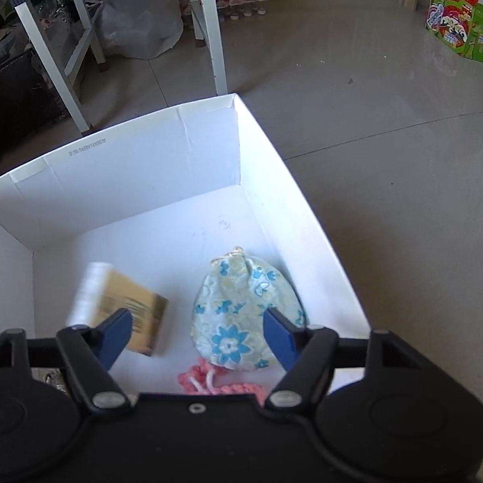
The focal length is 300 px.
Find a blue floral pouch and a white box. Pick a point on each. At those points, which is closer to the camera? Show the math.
Blue floral pouch: pixel (241, 286), depth ~ 23.7 cm
White box: pixel (153, 196), depth ~ 30.1 cm
Comparison: 23.7 < 30.1
Answer: blue floral pouch
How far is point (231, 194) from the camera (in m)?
0.31
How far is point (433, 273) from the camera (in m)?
0.39
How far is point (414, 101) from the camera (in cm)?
59.1
